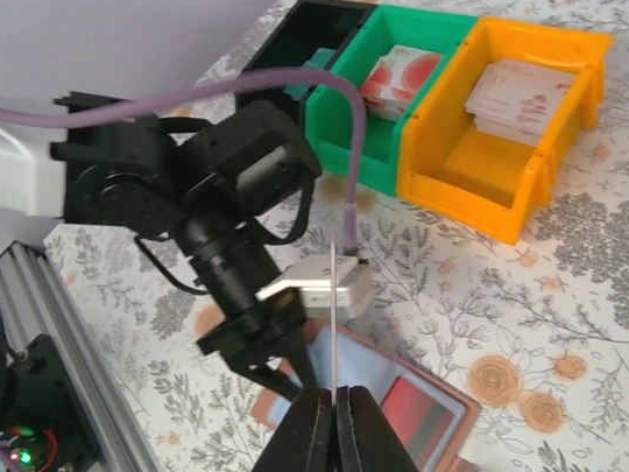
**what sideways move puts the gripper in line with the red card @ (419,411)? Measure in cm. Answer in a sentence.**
Taken left-right from the claw, the red card @ (419,411) is located 6.3 centimetres to the right.

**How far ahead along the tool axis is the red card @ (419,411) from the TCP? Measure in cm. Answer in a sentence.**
Depth-wise, along the approach, the red card @ (419,411) lies in front of the fingers by 22.8 centimetres.

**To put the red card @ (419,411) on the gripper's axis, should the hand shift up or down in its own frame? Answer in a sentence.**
To aim directly at the red card @ (419,411), the end effector must shift, in its own frame, down.

